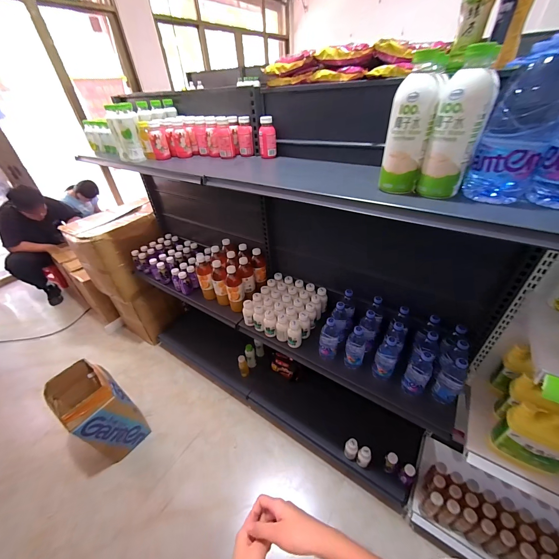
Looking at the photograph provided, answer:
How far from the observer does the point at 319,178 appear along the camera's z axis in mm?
946

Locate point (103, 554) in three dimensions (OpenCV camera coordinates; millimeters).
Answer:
(-779, 1219, 1118)

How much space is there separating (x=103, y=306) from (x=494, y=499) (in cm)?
266.3

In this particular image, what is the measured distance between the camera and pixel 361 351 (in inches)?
37.03

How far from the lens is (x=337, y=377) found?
1.019 meters

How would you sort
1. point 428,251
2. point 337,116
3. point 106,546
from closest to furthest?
point 337,116 < point 428,251 < point 106,546

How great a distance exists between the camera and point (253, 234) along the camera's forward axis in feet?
4.121

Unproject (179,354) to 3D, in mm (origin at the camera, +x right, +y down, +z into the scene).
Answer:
(-826, 614, 2077)

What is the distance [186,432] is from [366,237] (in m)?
1.513

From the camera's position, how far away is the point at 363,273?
1.148 metres

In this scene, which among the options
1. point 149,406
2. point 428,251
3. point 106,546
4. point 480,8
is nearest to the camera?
point 480,8

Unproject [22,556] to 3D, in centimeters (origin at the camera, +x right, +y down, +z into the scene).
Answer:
(-117.3, 126.2, 115.1)

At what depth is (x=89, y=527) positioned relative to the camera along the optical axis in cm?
119.5

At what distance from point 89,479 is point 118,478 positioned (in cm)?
15.2

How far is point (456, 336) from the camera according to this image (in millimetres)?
893

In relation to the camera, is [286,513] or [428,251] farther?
[428,251]

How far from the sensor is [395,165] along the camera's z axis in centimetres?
55.2

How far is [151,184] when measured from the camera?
1620mm

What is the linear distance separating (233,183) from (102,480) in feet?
5.473

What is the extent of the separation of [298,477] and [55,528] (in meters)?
1.188

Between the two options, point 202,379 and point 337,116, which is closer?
point 337,116

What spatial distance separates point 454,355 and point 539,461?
1.023 feet

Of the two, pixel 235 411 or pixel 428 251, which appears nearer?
pixel 428 251
